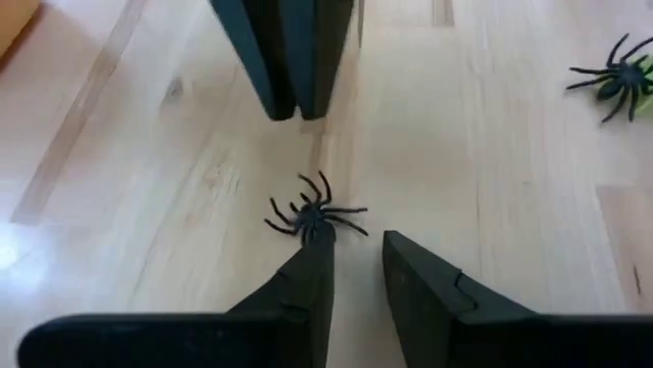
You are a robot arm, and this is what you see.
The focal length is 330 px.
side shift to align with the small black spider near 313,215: Left 1.6 centimeters
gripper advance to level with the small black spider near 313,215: 1.0 centimeters
